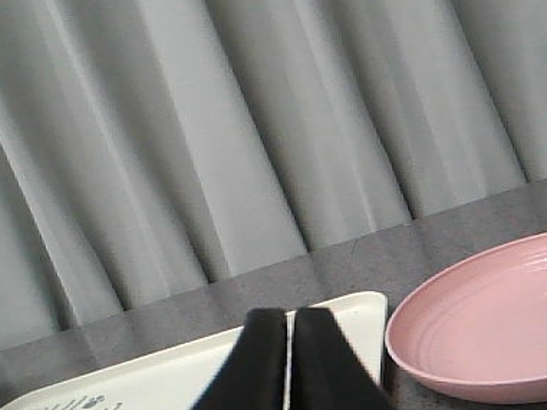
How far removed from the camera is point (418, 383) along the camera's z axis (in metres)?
0.445

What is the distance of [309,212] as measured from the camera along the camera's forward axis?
32.93 inches

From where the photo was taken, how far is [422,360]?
1.480ft

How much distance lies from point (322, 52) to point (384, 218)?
7.92 inches

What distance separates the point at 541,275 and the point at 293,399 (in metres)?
0.443

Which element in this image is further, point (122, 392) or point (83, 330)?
point (83, 330)

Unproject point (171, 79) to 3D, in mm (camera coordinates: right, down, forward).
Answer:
(-116, -143, 809)

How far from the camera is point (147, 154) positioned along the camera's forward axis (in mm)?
848

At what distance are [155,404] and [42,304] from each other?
1.378ft

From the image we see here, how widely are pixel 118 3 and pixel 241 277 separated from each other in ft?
1.147

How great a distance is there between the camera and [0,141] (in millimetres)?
858

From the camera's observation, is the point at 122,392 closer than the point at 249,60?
Yes

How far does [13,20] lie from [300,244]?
43.1cm

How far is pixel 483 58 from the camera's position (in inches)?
29.65

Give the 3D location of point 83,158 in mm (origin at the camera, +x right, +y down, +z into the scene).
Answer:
(-232, -58, 878)

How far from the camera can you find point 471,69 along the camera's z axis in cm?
74.0

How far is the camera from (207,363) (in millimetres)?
607

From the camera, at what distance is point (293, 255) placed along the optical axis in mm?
842

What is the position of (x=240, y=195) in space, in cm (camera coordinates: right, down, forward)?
(-3.8, -1.1, 82.9)

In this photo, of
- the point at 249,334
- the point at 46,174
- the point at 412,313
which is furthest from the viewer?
the point at 46,174

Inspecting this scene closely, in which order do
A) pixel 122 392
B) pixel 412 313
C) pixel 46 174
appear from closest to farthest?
1. pixel 412 313
2. pixel 122 392
3. pixel 46 174

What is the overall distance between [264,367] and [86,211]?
2.740 feet
